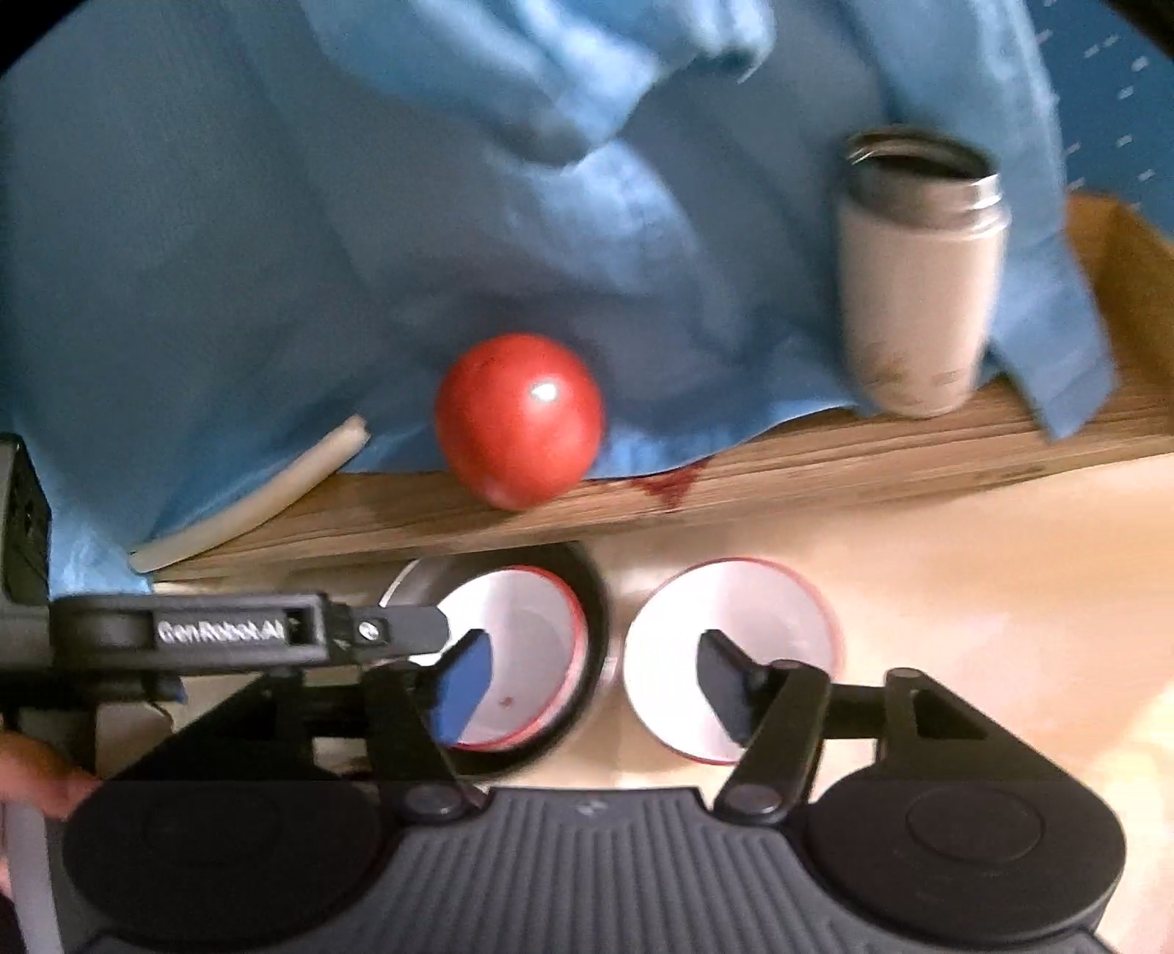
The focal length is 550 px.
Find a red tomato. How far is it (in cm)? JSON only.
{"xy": [521, 418], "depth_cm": 19.2}
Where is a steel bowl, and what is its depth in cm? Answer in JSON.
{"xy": [599, 624], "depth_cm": 20.7}
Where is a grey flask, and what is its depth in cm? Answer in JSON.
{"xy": [916, 293], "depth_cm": 14.5}
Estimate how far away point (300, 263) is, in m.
0.206
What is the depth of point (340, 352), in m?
0.251
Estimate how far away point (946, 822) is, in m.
0.044
